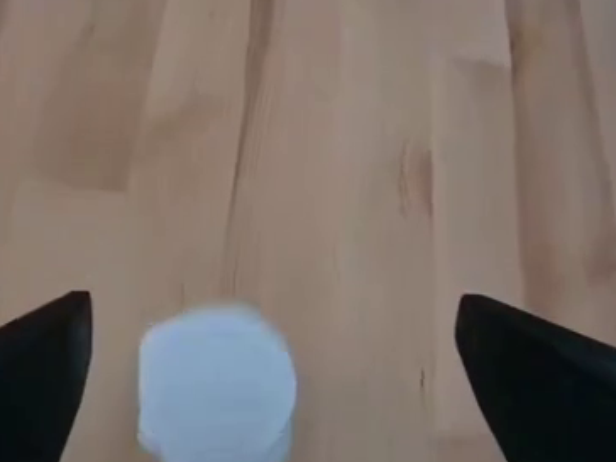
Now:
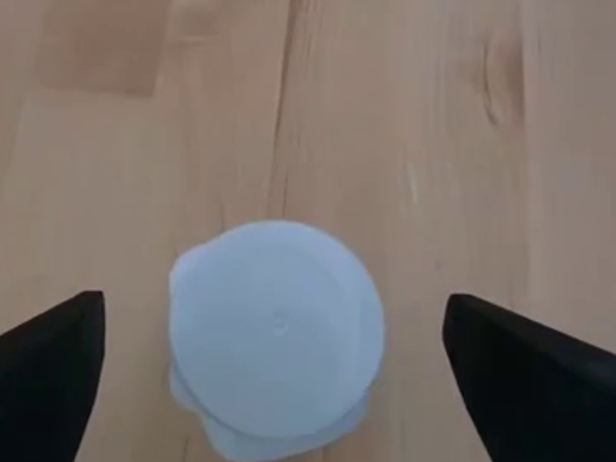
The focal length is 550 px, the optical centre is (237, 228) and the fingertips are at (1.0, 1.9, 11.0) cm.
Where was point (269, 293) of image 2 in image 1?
[215, 366]
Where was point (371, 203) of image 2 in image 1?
[306, 283]
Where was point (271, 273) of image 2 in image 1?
[217, 351]
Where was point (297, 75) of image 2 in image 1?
[247, 173]
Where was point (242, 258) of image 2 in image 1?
[194, 339]
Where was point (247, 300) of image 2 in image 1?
[200, 371]
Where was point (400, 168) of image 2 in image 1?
[331, 252]
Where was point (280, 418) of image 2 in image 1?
[220, 454]
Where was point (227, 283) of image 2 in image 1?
[185, 358]
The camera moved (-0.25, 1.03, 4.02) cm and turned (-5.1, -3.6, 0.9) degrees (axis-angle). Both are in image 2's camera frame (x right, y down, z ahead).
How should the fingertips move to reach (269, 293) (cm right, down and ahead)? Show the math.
Match in image 1: (215, 366)
Lens distortion: small
Corrected for the turn = (215, 366) rotated by (5.1, 3.6, -0.9) degrees = (251, 315)
Disparity in y = 315 - 293 = 22 px
Pixels from centre = 315 - 228 = 87 px
Depth = (focal length * move down - pixels from centre * move ahead) / disparity = (550 * 1.03 - 87 * 4.02) / 22 = (566.5 - 349.74) / 22 = 216.76 / 22 = 9.9 cm
Right of the camera = (x - centre x) * depth / focal length = (269 - 237) * 9.9 / 550 = 0.6 cm
Down from the camera = (y - centre y) * depth / focal length = (293 - 228) * 9.9 / 550 = 1.2 cm
Offset = (right, down, depth) - fingertips = (0.6, 1.2, 9.9) - (1.0, 1.9, 11.0) = (-0.4, -0.7, -1.1) cm
Would closing now pinch that exact spot? maybe
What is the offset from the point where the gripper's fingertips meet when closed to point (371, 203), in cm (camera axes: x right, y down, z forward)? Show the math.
Match in image 1: (306, 283)
Lens distortion: small
Corrected for the turn = (306, 283) rotated by (5.1, 3.6, -0.9) degrees = (342, 233)
Disparity in y = 233 - 203 = 30 px
Pixels from centre = 233 - 228 = 5 px
Depth = (focal length * move down - pixels from centre * move ahead) / disparity = (550 * 1.03 - 5 * 4.02) / 30 = (566.5 - 20.1) / 30 = 546.4 / 30 = 18.2 cm
Right of the camera = (x - centre x) * depth / focal length = (371 - 237) * 18.2 / 550 = 4.4 cm
Down from the camera = (y - centre y) * depth / focal length = (203 - 228) * 18.2 / 550 = -0.8 cm
Offset = (right, down, depth) - fingertips = (4.4, -0.8, 18.2) - (1.0, 1.9, 11.0) = (3.4, -2.7, 7.2) cm
Would closing now pinch that exact spot? no
